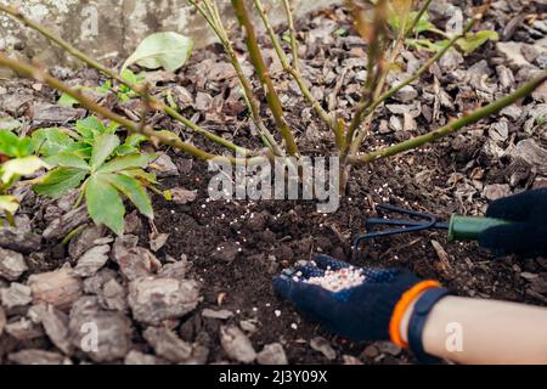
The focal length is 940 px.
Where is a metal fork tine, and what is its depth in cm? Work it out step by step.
Position in the image: (396, 223)
Endpoints: (355, 236), (445, 223)
Apparent size = sqrt((445 - 355)^2 + (236 - 223)^2) = 91 px
Physical size: about 11.6 cm
Distance = focal length * physical size / apparent size = 940 * 11.6 / 91 = 119.8 cm
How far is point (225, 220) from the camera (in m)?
1.247
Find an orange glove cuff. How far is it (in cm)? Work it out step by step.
Position in the image: (405, 306)
Endpoints: (390, 337), (423, 281)
Apparent size = sqrt((423 - 390)^2 + (337 - 281)^2) = 65 px
Physical size: about 7.5 cm
Distance = focal length * physical size / apparent size = 940 * 7.5 / 65 = 108.5 cm
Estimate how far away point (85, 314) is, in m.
1.096
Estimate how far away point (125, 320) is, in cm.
109.7
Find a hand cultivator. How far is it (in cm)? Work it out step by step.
Position in the image: (424, 224)
Endpoints: (354, 237), (509, 223)
Apparent size = sqrt((509 - 354)^2 + (237 - 223)^2) = 156 px
Physical size: about 19.1 cm
Distance = focal length * physical size / apparent size = 940 * 19.1 / 156 = 115.1 cm
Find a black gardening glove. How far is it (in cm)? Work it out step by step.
Position in the image: (347, 303)
Endpoints: (275, 288), (432, 282)
Apparent size = sqrt((432 - 275)^2 + (288 - 282)^2) = 157 px
Physical size: about 18.4 cm
Distance = focal length * physical size / apparent size = 940 * 18.4 / 157 = 110.2 cm
